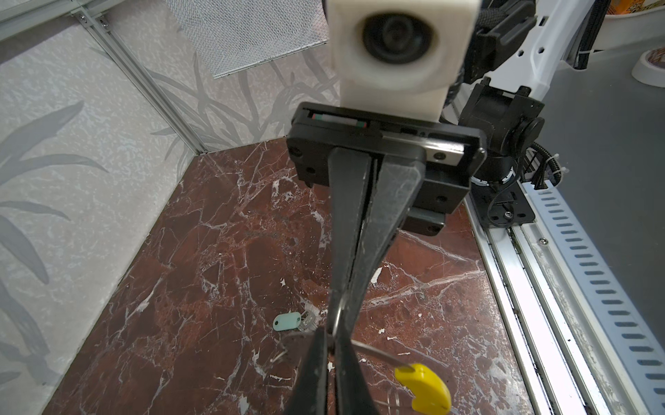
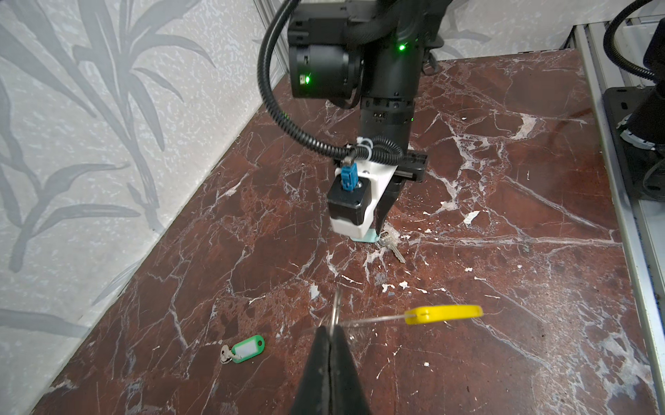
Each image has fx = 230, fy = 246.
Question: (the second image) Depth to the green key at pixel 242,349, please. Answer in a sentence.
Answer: Seen from the camera, the green key at pixel 242,349 lies at a depth of 31.1 cm.

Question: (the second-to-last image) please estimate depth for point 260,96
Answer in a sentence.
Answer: Point 260,96 sits 67.1 cm from the camera.

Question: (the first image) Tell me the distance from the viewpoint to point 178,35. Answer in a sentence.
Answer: Along the camera's viewing axis, point 178,35 is 56.6 cm out.

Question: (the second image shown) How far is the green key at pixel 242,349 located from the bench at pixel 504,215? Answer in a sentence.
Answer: distance from the green key at pixel 242,349 to the bench at pixel 504,215 is roughly 39.2 cm

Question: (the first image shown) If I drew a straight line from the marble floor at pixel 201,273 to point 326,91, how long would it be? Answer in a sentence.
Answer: The straight-line distance between the marble floor at pixel 201,273 and point 326,91 is 52.5 cm.

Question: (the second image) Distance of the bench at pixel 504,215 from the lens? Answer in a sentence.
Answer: Measured from the camera, the bench at pixel 504,215 is 31.8 cm away.

